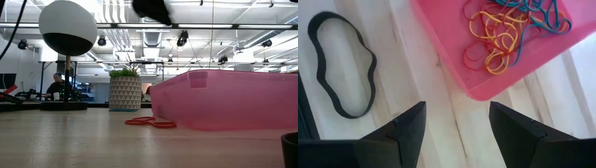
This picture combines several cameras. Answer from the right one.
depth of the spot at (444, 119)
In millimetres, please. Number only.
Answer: 223
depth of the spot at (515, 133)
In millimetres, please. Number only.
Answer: 75
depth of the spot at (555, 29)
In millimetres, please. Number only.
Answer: 251
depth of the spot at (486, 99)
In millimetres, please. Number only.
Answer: 165
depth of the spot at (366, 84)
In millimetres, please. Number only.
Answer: 211
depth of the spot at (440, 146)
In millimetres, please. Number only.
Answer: 220
